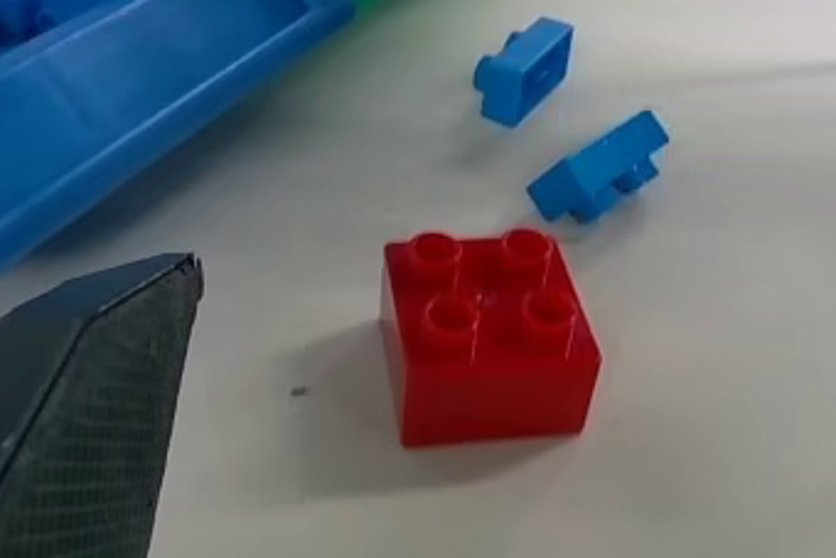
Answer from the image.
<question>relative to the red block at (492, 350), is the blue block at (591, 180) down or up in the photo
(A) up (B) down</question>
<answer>A</answer>
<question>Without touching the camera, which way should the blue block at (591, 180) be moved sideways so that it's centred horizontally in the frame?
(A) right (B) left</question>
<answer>B</answer>
